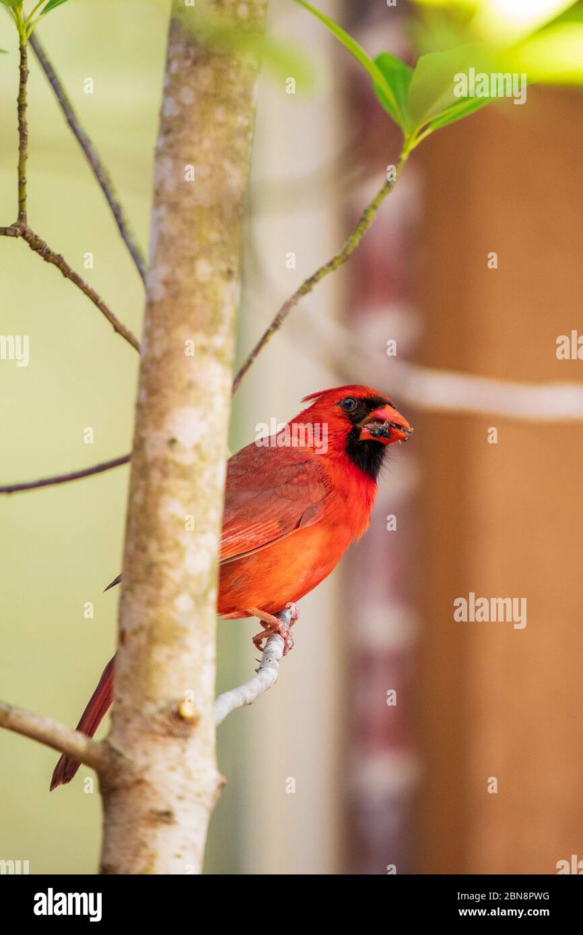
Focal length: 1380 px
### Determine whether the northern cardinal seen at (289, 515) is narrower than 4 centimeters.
no

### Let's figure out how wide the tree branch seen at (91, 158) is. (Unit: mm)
5 millimeters

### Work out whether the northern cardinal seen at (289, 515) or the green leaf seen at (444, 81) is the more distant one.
the northern cardinal

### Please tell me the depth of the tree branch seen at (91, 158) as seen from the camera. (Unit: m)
0.513 meters

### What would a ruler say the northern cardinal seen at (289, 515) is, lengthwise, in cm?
23.5 centimeters

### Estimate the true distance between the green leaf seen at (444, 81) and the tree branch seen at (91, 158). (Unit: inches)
5.2 inches

